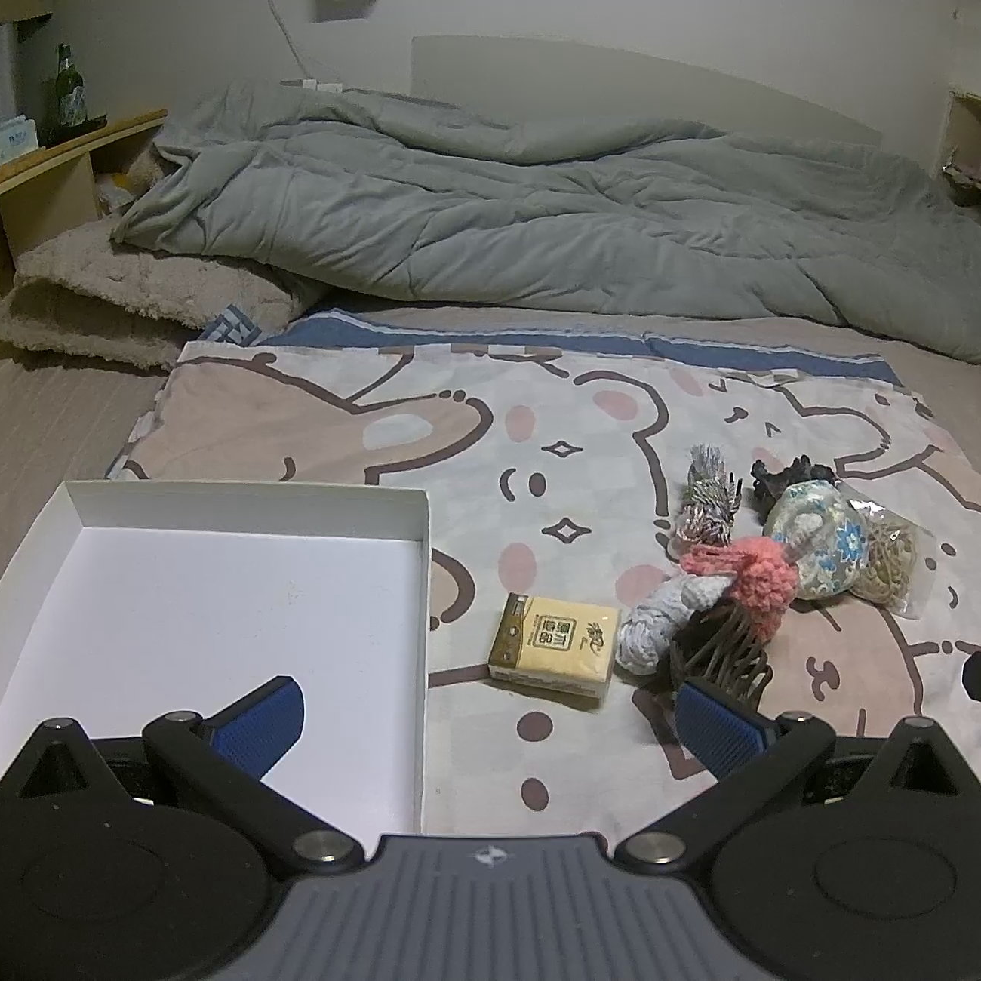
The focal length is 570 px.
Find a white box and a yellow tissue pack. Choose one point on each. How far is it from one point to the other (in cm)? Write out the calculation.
White box: pixel (140, 601), depth: about 36.5 cm
Yellow tissue pack: pixel (559, 645), depth: about 33.4 cm
Gap in the image plane: about 30.0 cm
Depth gap = 36.5 - 33.4 = 3.1 cm
Total distance = sqrt(gap in the image plane^2 + depth gap^2) = sqrt(30.0^2 + 3.1^2) = 30.2 cm
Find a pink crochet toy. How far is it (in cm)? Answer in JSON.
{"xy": [764, 577], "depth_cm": 29.8}
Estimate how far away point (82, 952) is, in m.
0.04
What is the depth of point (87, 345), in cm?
58.0
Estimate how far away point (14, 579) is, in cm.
31.5
